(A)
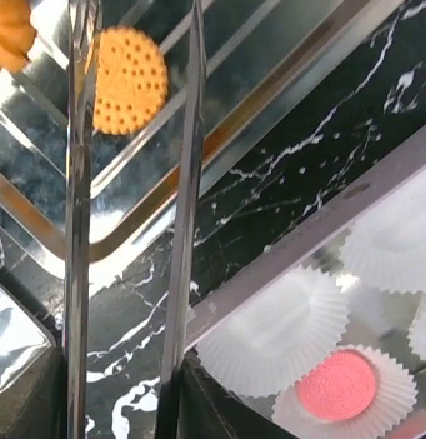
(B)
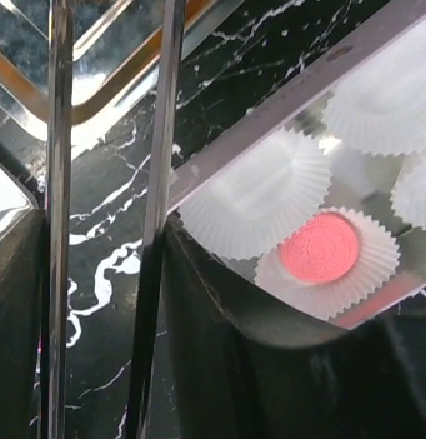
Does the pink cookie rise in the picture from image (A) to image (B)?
yes

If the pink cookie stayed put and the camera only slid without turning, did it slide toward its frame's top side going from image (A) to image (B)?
no

